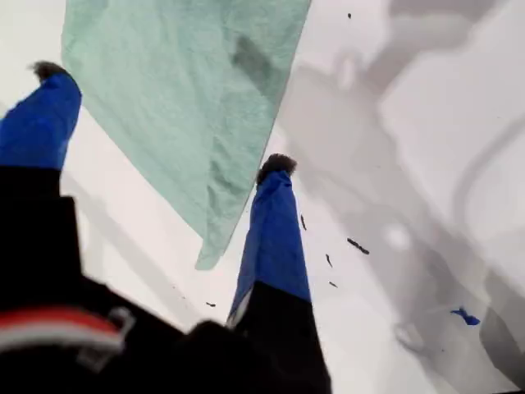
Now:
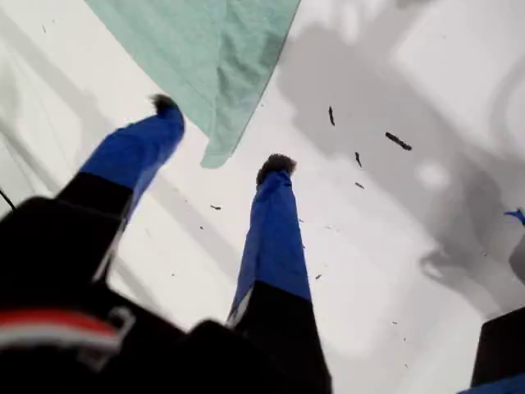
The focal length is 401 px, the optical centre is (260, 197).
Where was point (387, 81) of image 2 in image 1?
[347, 204]
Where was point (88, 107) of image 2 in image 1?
[98, 212]
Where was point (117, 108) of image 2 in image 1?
[125, 214]
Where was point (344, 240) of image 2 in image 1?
[323, 335]
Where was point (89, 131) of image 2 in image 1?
[98, 233]
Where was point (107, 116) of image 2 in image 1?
[116, 221]
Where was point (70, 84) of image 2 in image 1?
[84, 192]
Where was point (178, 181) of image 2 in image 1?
[176, 279]
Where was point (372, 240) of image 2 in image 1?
[347, 334]
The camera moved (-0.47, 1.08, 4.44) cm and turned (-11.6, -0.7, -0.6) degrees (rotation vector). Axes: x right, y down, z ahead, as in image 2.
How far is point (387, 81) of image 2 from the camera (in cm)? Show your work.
Same point in image 1: (347, 204)
Lens distortion: small
Corrected for the turn = (347, 204) rotated by (11.6, 0.7, 0.6) degrees = (354, 123)
Parallax in y = 123 - 81 = 42 px
Pixels from centre = 123 - 197 = -74 px
Depth = (focal length · move down - pixels from centre · move ahead) / parallax = (401 · 1.08 - (-74) · 4.44) / 42 = (433.08 - (-328.56)) / 42 = 761.64 / 42 = 18.1 cm
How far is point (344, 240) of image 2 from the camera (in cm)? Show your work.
Same point in image 1: (323, 335)
Lens distortion: small
Corrected for the turn = (323, 335) rotated by (11.6, 0.7, 0.6) degrees = (324, 250)
Parallax in x = 324 - 344 = -20 px
Pixels from centre = 324 - 260 = 64 px
Depth = (focal length · move right - pixels from centre · move ahead) / parallax = (401 · (-0.47) - 64 · 4.44) / (-20) = (-188.47 - 284.16) / (-20) = -472.63 / (-20) = 23.6 cm
